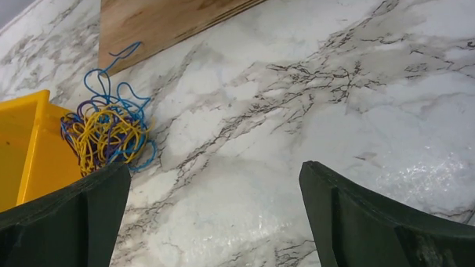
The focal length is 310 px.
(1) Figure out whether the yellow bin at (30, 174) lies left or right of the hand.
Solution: left
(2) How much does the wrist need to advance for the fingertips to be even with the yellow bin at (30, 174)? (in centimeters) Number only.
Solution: 6.7
